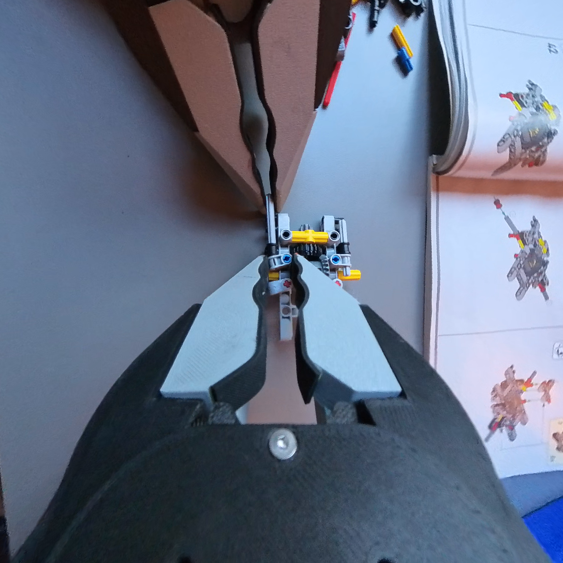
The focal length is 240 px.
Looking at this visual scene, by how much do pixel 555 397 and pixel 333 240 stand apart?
9.76 inches

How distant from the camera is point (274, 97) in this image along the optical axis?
4.29 inches

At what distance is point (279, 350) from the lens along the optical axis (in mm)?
178

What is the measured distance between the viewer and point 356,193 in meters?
0.177

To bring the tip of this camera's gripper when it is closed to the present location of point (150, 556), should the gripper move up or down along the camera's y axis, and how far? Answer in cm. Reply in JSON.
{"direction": "down", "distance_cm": 5.7}

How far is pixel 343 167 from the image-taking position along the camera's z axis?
0.174 meters

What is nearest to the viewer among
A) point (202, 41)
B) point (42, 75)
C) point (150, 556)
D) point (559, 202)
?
point (150, 556)

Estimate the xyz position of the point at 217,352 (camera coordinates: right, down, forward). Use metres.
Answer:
(-0.020, 0.022, 0.074)

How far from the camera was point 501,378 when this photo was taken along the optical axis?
0.199 metres

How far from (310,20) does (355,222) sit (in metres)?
0.113

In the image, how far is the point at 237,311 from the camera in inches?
3.61

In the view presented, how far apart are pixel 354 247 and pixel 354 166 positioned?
6.0 cm

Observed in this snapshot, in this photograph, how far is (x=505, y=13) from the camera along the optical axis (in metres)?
0.168

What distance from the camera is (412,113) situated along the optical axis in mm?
177

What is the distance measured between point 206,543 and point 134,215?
0.171 m

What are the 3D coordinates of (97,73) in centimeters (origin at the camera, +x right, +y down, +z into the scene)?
(-11.6, -13.1, 14.9)

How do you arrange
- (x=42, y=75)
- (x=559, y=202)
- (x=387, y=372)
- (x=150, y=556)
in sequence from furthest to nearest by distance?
(x=559, y=202)
(x=42, y=75)
(x=387, y=372)
(x=150, y=556)

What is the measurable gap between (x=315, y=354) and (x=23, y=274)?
0.194m

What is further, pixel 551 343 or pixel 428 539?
pixel 551 343

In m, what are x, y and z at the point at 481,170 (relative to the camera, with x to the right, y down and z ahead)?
(0.138, -0.077, 0.163)

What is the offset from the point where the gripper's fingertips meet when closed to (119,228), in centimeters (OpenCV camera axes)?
(-10.8, -2.1, 0.5)

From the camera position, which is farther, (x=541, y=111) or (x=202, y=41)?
(x=541, y=111)

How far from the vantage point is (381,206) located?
180 mm

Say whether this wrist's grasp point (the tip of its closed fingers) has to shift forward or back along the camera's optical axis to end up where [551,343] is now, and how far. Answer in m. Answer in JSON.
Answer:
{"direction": "forward", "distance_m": 0.050}

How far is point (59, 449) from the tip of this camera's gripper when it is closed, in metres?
0.200

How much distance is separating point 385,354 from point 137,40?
145 millimetres

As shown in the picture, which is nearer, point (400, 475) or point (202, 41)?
point (400, 475)
